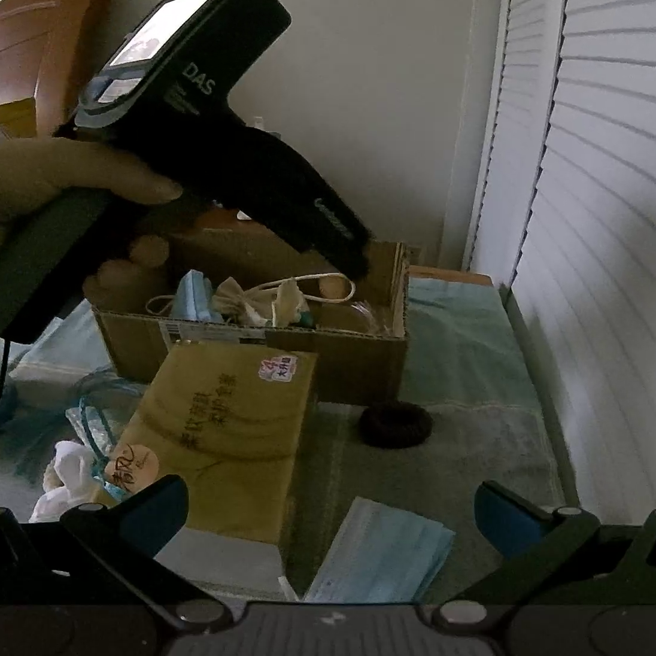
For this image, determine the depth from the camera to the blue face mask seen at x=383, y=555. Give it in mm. 205mm.
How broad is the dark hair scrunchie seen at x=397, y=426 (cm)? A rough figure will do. 5cm.
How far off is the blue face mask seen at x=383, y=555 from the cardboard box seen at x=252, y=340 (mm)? 154mm.
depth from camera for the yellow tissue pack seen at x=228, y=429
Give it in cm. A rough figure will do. 22cm.
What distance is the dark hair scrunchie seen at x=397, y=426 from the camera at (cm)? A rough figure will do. 28cm.
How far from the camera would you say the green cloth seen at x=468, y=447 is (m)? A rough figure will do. 0.28m.
